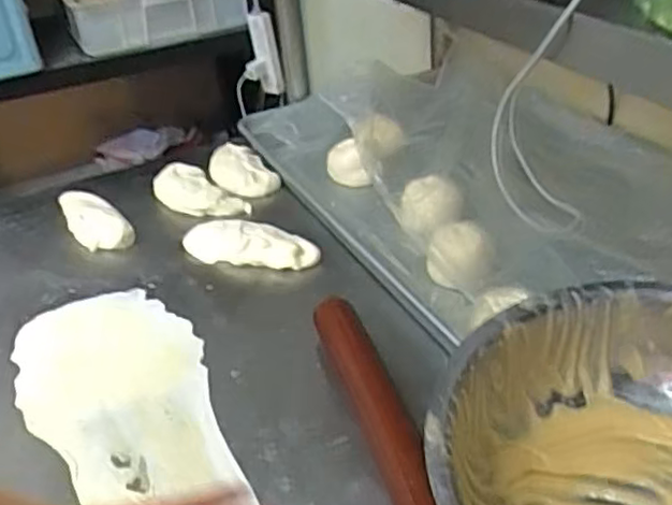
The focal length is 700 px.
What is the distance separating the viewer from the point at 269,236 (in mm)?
773

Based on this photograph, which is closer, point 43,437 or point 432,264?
point 43,437

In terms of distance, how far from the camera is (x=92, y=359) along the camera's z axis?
66.9 centimetres

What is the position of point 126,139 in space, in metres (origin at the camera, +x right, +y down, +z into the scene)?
(-0.642, -0.347, 2.134)

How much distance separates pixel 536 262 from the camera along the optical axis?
654mm

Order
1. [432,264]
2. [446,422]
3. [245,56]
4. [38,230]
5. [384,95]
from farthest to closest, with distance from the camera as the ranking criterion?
[245,56], [384,95], [38,230], [432,264], [446,422]

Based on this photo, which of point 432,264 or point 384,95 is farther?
point 384,95

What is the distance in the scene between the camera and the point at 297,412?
59.0 centimetres

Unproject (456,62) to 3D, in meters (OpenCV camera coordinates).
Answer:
(0.181, -0.284, 1.047)

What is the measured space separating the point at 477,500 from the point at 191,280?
40.0 cm

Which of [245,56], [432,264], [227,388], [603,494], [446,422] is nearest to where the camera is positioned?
[446,422]

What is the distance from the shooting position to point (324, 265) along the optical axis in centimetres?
76.3

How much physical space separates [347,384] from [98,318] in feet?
0.93

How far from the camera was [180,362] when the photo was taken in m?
0.65

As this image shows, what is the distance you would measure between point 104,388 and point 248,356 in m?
0.13

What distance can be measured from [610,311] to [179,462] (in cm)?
36.1

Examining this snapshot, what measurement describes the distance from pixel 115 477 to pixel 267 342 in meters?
0.19

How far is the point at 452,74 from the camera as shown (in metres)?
1.04

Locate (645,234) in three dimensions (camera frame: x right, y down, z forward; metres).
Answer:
(0.287, -0.016, 0.647)

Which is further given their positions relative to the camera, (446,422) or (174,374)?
(174,374)

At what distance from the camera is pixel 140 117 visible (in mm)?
2135

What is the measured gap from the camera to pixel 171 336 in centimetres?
68.5

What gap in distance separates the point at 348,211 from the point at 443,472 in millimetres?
461
